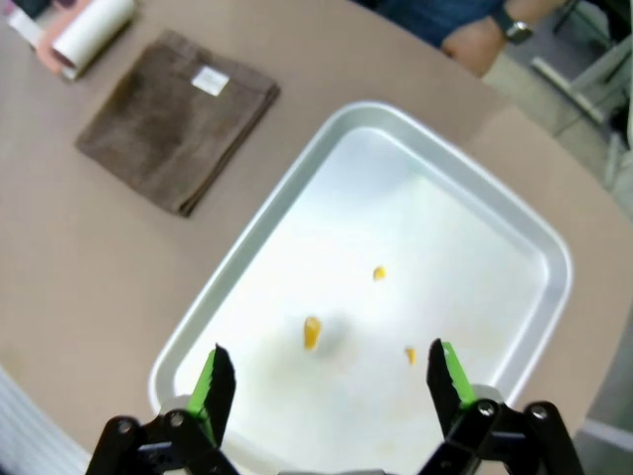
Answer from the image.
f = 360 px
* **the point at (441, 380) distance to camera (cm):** 11.4
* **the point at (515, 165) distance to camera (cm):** 31.8
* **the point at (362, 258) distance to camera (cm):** 31.3
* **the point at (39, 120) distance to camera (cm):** 37.4
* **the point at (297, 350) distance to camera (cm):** 30.4
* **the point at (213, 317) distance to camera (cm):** 31.0
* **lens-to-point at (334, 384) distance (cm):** 30.0
